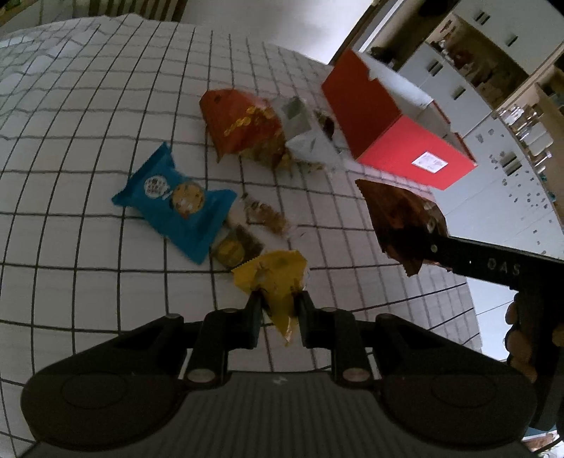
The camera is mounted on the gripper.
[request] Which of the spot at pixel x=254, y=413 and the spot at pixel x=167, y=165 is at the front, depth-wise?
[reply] spot at pixel x=254, y=413
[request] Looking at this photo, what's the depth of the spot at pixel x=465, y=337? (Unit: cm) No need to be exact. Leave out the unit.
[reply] 32
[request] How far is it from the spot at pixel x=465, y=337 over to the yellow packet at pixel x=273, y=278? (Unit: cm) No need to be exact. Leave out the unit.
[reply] 38
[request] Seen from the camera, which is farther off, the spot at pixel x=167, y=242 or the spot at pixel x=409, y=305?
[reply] spot at pixel x=409, y=305
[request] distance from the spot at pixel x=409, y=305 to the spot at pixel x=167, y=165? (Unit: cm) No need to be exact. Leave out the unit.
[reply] 31
